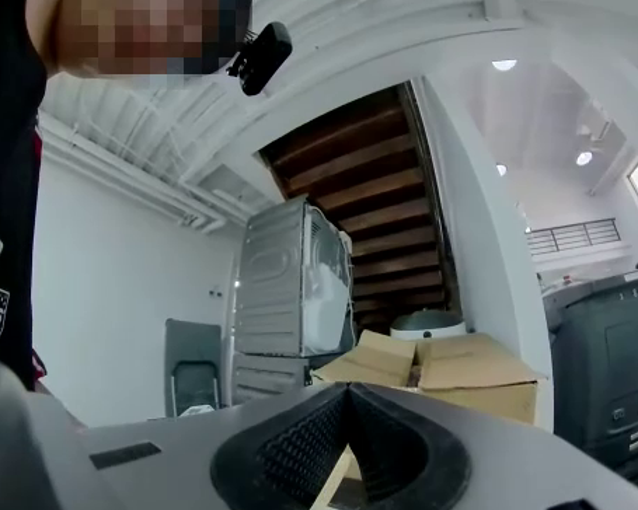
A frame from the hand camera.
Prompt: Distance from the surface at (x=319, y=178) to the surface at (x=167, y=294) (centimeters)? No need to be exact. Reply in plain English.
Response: The straight-line distance between the surface at (x=167, y=294) and the surface at (x=319, y=178) is 194 centimeters.

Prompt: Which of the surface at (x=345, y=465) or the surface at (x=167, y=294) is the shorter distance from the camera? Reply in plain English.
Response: In this photo, of the surface at (x=345, y=465) and the surface at (x=167, y=294), the one closer to the camera is the surface at (x=345, y=465).

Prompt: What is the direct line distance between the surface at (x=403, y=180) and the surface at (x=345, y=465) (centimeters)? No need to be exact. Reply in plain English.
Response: The surface at (x=403, y=180) and the surface at (x=345, y=465) sit about 178 centimeters from each other.

